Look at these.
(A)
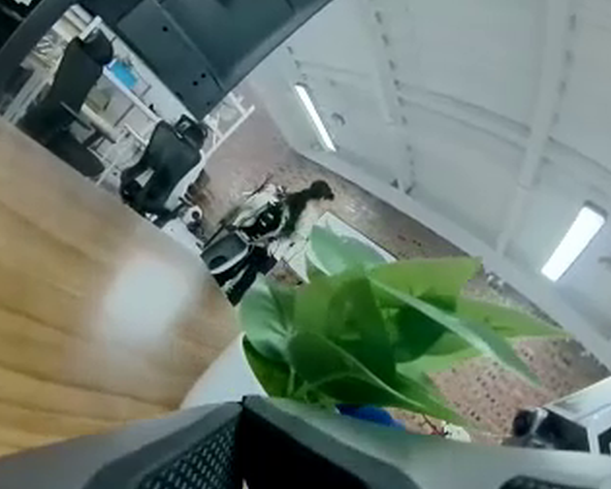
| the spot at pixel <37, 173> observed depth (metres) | 0.27 |
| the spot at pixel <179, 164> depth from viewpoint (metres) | 2.14 |
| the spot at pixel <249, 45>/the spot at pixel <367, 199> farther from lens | spot at pixel <367, 199> |
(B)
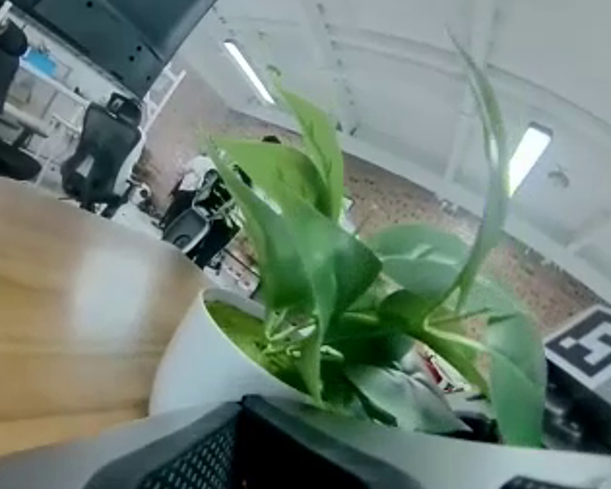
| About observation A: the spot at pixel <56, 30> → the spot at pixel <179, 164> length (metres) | 1.50 |
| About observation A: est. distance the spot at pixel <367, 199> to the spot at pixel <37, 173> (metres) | 4.65 |
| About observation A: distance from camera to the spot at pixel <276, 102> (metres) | 4.23 |
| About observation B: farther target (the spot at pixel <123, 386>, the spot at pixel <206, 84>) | spot at pixel <206, 84> |
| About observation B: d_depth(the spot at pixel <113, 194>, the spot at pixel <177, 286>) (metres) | 1.56 |
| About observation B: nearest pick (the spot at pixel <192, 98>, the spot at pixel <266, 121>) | spot at pixel <192, 98> |
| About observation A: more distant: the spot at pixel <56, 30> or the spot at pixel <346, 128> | spot at pixel <346, 128> |
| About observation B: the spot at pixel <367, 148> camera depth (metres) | 4.48 |
